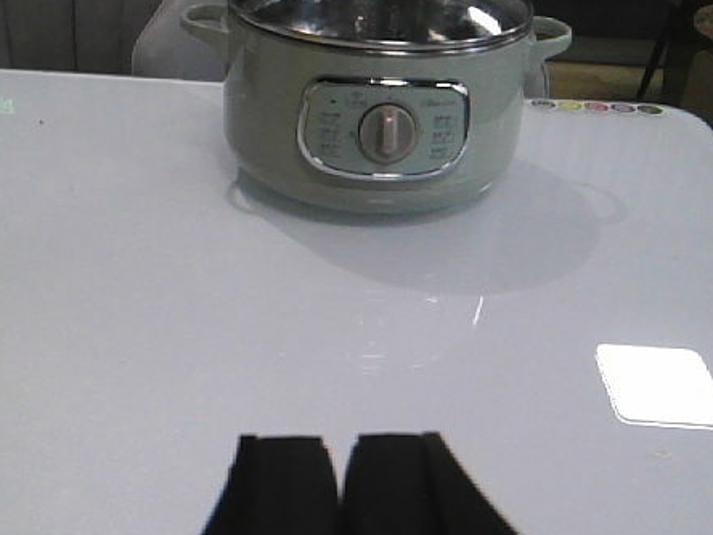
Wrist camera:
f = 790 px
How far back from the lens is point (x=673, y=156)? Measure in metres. Roughly 0.755 m.
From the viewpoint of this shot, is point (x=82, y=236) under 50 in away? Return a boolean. True
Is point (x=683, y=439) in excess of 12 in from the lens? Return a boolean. True
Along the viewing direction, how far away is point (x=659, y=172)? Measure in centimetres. 72.6 cm.
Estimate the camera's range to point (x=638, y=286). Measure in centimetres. Maybe 56.3 cm.
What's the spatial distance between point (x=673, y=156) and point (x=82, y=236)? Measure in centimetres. I'd say 53.4 cm.
